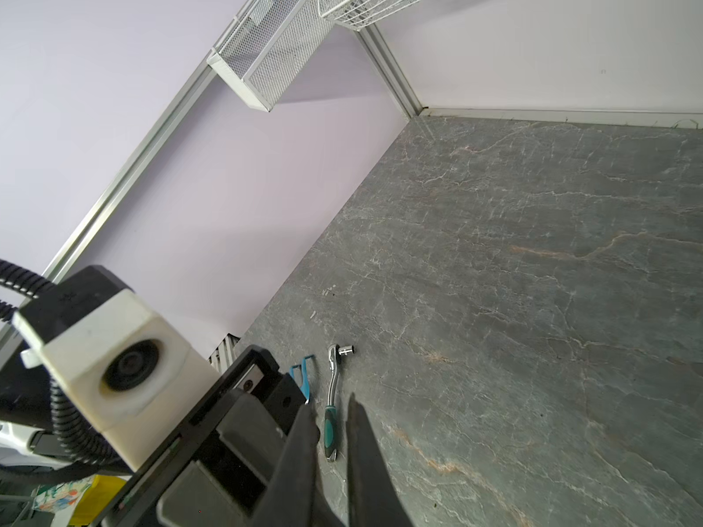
From the look of it, the point at <596, 496> is 26.2 cm from the camera.
The distance between the camera and the point at <118, 239> comes out to 56.1 cm.
As the crow flies, the point at <596, 496> to the point at <580, 109> is 46.3 cm.
